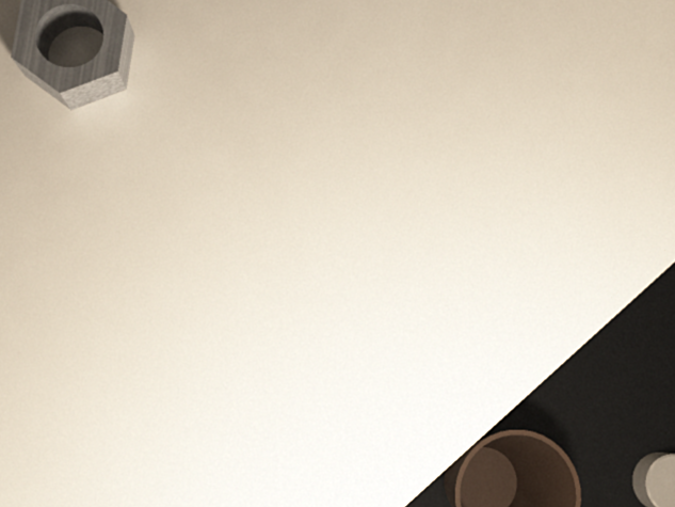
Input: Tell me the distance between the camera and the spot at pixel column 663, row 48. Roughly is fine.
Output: 0.25 meters
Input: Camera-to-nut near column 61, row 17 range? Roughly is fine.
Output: 0.24 meters
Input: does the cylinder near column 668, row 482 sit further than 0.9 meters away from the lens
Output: nope
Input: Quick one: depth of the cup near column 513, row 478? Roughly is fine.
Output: 0.67 meters
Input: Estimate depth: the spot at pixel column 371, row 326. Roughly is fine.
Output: 0.24 meters
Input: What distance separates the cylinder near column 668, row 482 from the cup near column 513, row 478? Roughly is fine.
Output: 0.11 meters
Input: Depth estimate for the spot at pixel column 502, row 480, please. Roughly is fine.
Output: 0.67 meters
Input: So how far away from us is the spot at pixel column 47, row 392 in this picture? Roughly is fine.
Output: 0.23 meters
